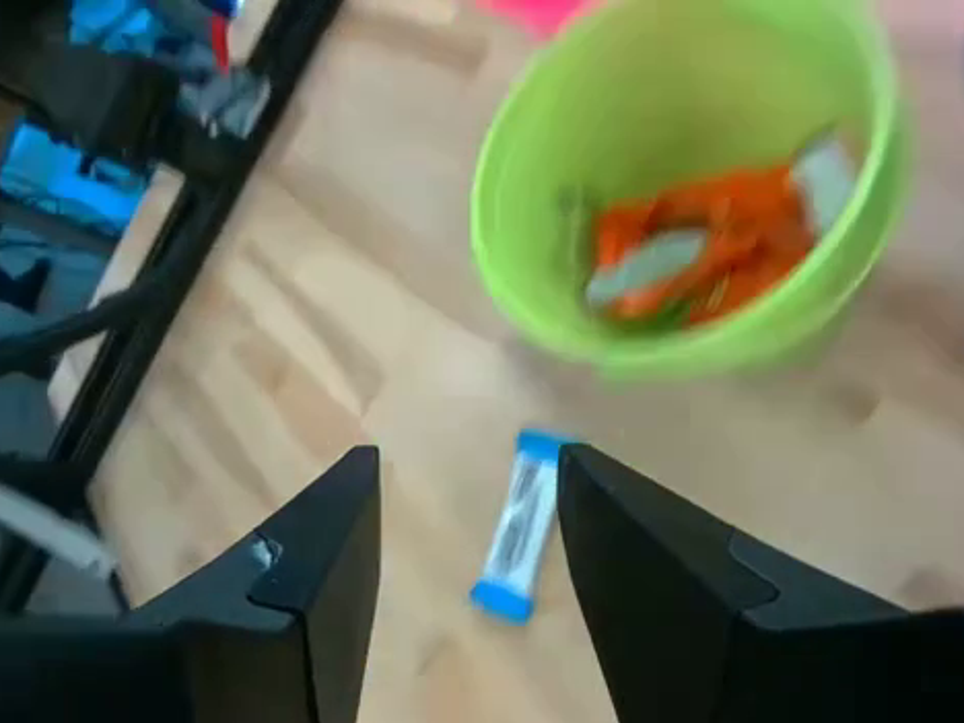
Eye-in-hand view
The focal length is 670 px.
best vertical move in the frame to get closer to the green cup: up
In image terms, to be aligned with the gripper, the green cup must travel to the left.
